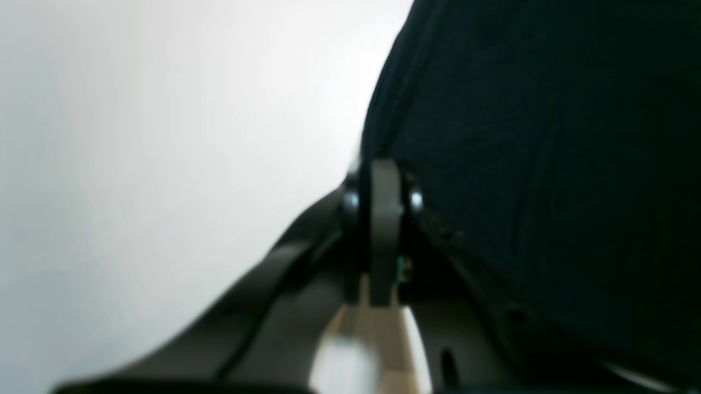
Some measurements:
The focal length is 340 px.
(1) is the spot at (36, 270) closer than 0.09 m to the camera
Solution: no
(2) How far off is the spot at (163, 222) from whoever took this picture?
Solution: about 0.128 m
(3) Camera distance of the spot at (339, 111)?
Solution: about 0.134 m
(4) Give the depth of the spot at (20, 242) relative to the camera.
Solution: about 0.131 m
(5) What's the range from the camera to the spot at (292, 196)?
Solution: about 0.126 m
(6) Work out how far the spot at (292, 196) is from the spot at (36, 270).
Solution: about 0.096 m
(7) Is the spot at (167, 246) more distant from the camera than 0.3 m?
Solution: no
